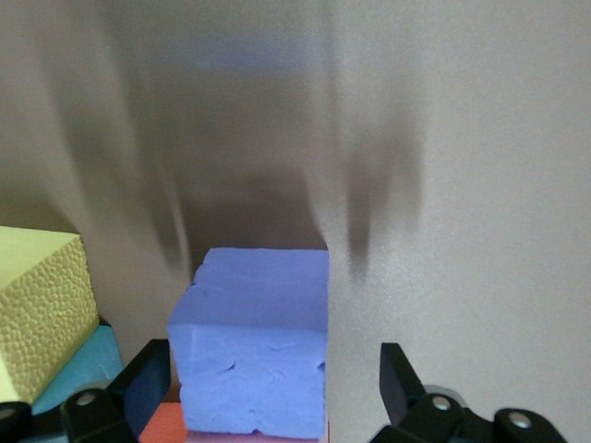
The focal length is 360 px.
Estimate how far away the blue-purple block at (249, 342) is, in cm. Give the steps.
Real span ≈ 5.7 cm
Edges: (169, 340), (326, 345)
Span in the image = √((326 - 169)² + (345 - 340)²) = 157 px
Depth = focal length × real span / span in the image = 360 × 5.7 / 157 = 13.1 cm
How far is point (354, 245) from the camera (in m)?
0.174
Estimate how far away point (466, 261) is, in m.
0.174
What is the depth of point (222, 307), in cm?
13.6
